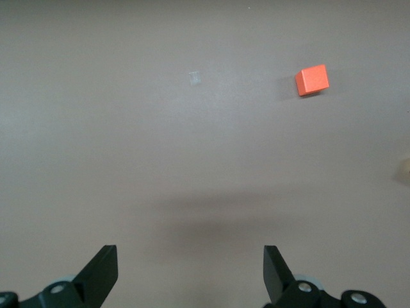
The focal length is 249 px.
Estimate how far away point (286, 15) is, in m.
0.55
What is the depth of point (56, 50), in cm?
58.5
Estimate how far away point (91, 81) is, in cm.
58.8
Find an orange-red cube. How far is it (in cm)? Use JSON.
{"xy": [311, 81], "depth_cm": 52.0}
